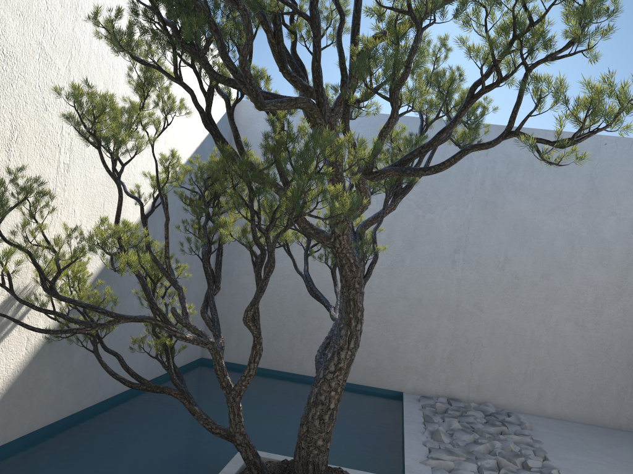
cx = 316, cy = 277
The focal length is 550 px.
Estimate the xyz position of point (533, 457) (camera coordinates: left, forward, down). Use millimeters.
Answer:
(-1537, 3869, 1279)

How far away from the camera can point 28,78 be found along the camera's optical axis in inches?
107

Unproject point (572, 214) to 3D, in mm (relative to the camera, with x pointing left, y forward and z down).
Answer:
(-2458, 5246, -597)

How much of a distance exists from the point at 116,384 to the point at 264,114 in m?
3.12

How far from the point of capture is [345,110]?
86.2 inches

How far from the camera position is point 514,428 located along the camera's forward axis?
15.2ft

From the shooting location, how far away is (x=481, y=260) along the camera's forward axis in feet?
17.7

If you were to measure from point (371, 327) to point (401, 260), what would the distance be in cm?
75

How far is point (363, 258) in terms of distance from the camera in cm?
284

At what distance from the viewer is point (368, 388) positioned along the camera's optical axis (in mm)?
5563

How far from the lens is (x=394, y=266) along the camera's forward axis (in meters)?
5.51

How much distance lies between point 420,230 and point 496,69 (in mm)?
3776

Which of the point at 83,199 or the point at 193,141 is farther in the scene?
the point at 193,141

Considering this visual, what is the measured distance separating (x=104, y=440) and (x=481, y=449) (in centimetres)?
255

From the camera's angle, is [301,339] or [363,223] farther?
[301,339]

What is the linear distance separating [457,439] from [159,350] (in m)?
2.38

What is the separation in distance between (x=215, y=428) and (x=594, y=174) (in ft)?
14.2

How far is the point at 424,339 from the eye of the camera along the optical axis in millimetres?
5471

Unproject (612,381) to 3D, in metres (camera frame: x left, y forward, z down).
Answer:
(-2.82, 5.21, 1.00)

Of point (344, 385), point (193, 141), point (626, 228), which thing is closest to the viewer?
point (344, 385)

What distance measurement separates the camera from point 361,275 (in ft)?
8.92

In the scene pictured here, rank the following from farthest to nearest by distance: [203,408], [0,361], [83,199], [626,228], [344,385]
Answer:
[626,228], [203,408], [83,199], [0,361], [344,385]

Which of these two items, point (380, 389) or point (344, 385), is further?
point (380, 389)
